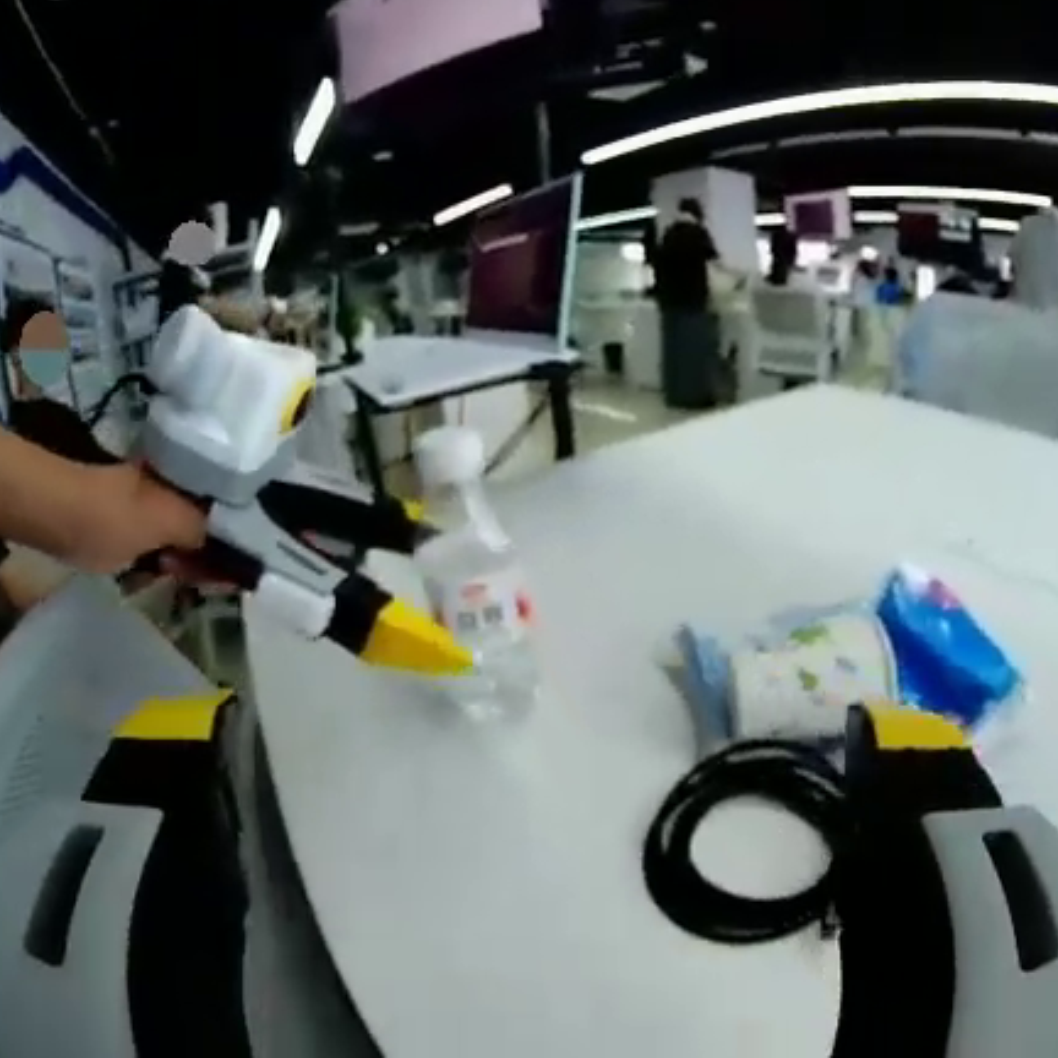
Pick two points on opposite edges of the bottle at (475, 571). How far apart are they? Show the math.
True size ~ 4.8 cm
Opposite edges: (424, 583), (517, 563)
Size in pixels = sqrt((517 - 424)**2 + (583 - 563)**2) = 95 px
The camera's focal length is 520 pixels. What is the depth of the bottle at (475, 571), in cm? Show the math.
Distance from the camera = focal length * true size / size in pixels = 520 * 4.8 / 95 = 26.3 cm
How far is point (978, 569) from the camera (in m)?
0.344
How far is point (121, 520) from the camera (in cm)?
18.2
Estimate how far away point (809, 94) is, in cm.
270.7
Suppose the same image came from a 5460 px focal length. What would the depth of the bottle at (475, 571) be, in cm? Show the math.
Distance from the camera = focal length * true size / size in pixels = 5460 * 4.8 / 95 = 275.9 cm
